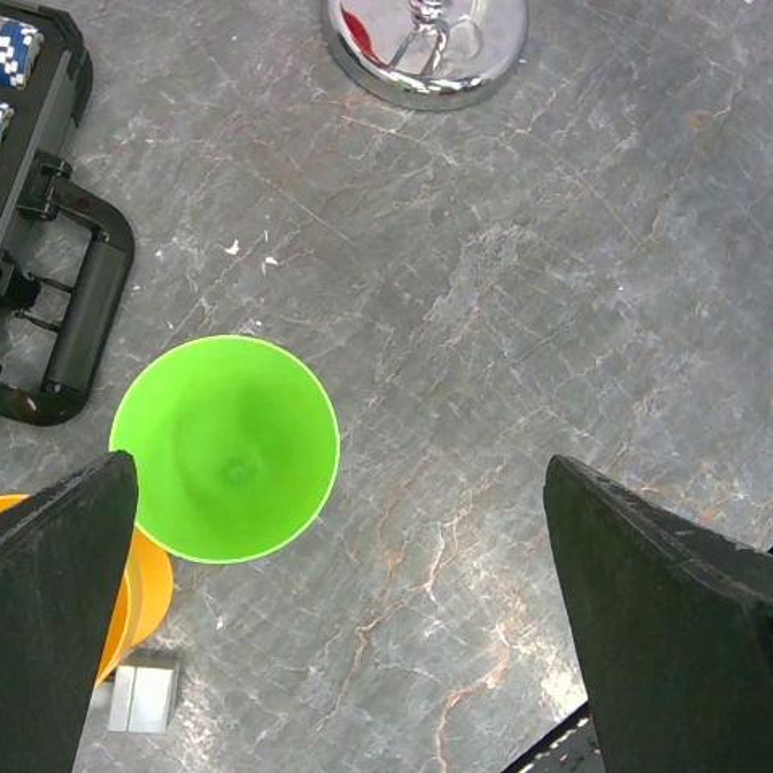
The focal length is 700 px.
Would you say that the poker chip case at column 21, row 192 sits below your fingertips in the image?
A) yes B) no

B

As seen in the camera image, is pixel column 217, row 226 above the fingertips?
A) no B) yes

B

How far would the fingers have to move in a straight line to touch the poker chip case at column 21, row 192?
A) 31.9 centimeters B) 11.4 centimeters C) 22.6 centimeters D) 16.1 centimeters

A

